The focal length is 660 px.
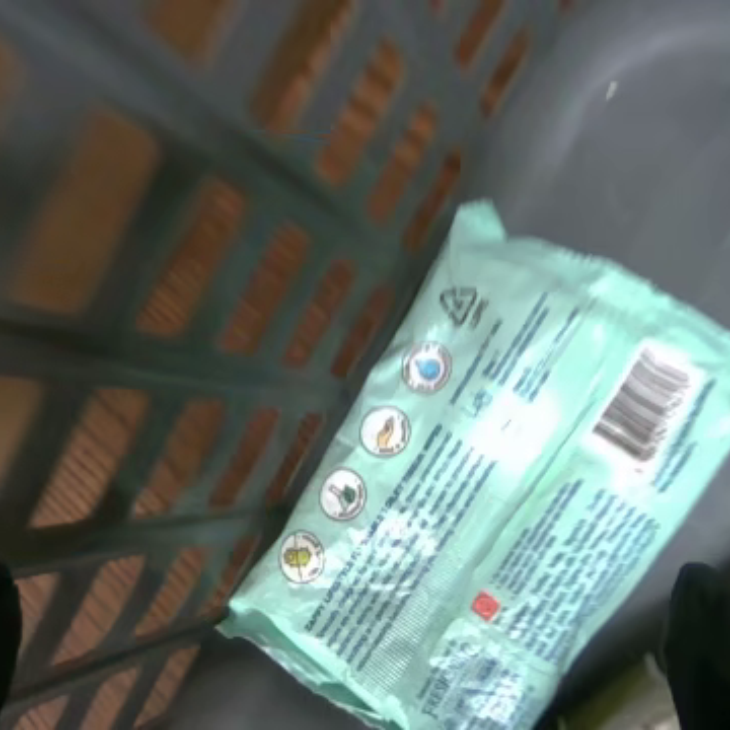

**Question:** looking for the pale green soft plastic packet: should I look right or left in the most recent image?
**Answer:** right

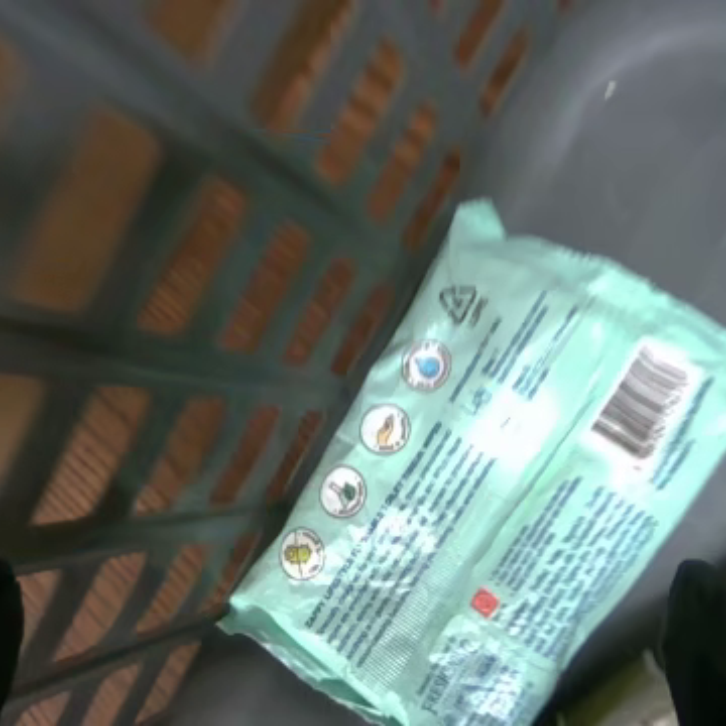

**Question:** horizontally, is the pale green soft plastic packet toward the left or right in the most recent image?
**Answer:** right

